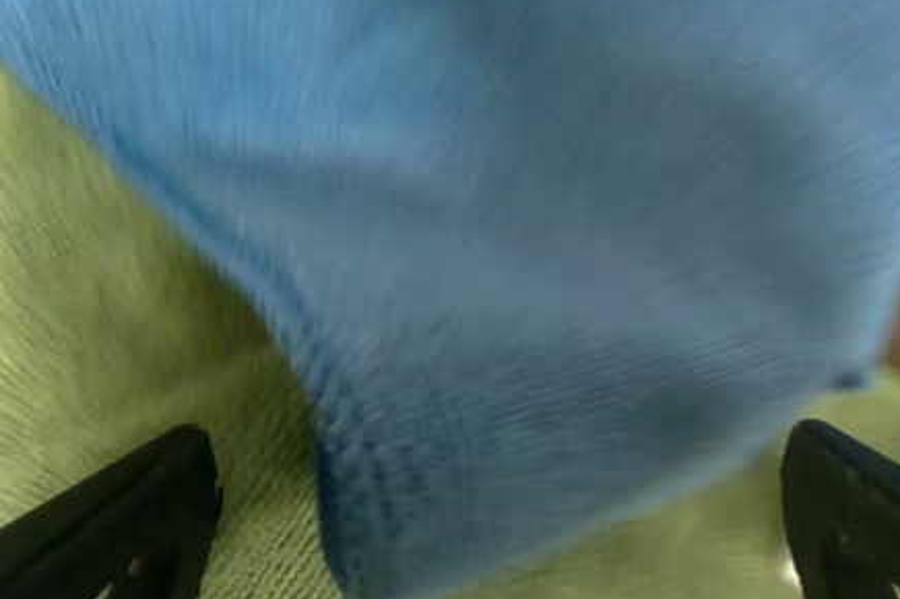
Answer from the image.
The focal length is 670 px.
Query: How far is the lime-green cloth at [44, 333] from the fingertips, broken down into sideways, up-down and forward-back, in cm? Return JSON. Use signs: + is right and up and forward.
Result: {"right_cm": -6.8, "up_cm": 1.4, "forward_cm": 1.3}
